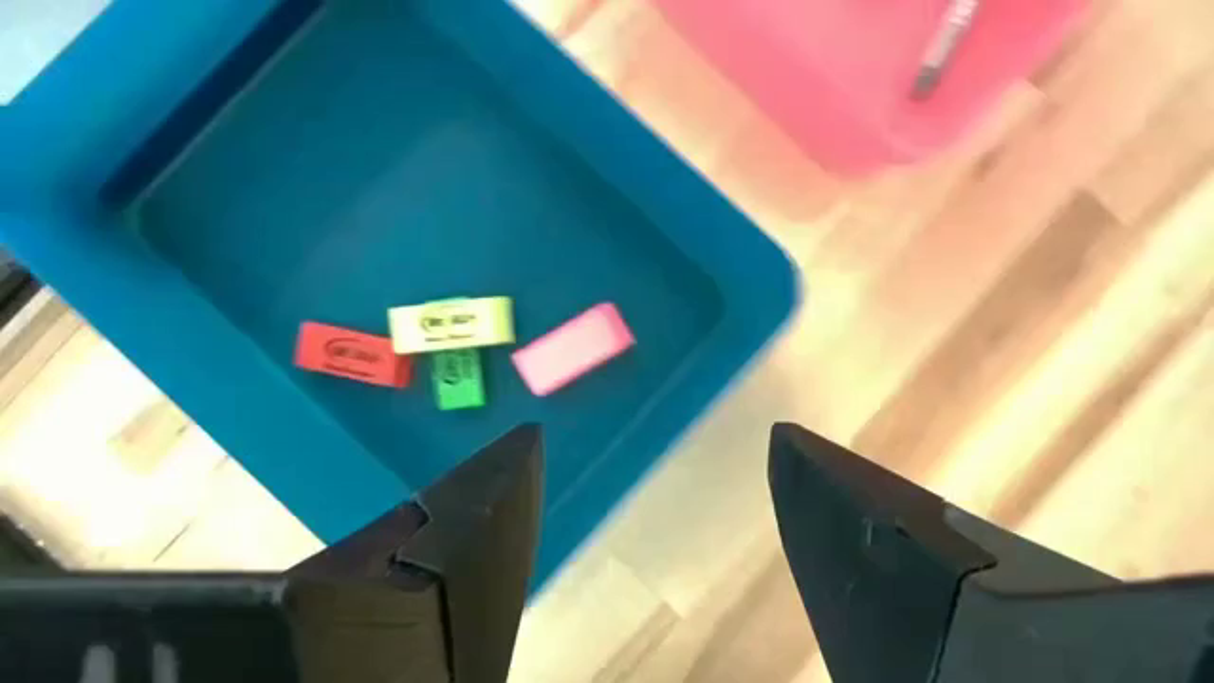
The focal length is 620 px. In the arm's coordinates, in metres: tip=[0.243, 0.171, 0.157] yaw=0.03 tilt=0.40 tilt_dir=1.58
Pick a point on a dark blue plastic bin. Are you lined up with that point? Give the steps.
Dark blue plastic bin: pixel (759, 285)
Where the gripper would land: (632, 409)
Offset right in the picture ≈ 0.052 m
Offset up in the picture ≈ 0.052 m
Picture right, in the arm's axes = (cos(yaw), sin(yaw)) = (cos(0.03), sin(0.03)) = (1.000, 0.030)
Picture up, in the arm's axes = (-sin(yaw), cos(yaw)) = (-0.030, 1.000)
Move = offset right * picture right + offset up * picture up = 0.052 * (1.000, 0.030) + 0.052 * (-0.030, 1.000) = (0.050, 0.054) m
New position = tip + move = (0.243, 0.171) + (0.050, 0.054) = (0.293, 0.225) m
Distance to move = sqrt(0.050^2 + 0.054^2) = 0.074 m
Lined up (within 0.02 m)? 0.074 >= 0.02, so no
